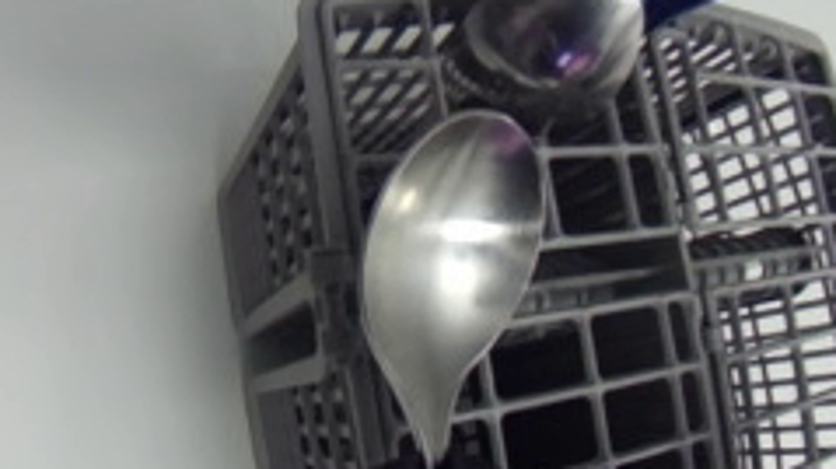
front-most of the spoon at (487, 215), the basket: The spoon
the spoon at (487, 215) width, estimated: 2.5 centimeters
the spoon at (487, 215) length: 4.3 centimeters
